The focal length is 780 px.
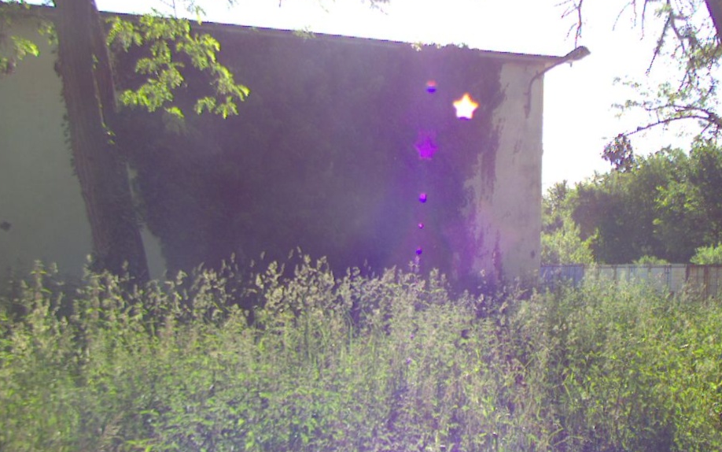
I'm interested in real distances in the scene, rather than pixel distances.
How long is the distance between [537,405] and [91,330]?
3.11m

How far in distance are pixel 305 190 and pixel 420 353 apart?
7797mm

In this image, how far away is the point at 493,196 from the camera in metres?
14.9

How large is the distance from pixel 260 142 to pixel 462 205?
4.03 meters

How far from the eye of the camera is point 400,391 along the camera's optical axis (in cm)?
423

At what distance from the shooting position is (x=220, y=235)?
1205 centimetres

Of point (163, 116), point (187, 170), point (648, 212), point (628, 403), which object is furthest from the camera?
point (648, 212)

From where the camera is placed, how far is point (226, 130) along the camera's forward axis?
39.8ft

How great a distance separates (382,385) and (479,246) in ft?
35.7

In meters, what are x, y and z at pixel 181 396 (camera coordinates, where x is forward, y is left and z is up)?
(4.24, 0.97, -0.89)

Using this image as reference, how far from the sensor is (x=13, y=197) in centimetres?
1073

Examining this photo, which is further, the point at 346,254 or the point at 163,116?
the point at 346,254

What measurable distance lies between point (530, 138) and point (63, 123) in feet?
31.5

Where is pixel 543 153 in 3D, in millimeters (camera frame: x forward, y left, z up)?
(15648, -3682, 1386)

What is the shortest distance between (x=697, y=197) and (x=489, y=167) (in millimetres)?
49736

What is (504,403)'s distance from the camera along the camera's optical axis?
5195 mm

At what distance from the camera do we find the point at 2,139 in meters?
10.7

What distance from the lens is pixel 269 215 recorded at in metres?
12.3

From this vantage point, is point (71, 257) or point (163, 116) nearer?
point (163, 116)

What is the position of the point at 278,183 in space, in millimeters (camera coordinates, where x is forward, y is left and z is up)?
(12654, 1305, 630)

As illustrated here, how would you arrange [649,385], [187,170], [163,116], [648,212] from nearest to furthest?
[649,385], [163,116], [187,170], [648,212]

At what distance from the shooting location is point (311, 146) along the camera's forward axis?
42.3ft

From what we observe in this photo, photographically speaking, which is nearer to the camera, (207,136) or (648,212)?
(207,136)
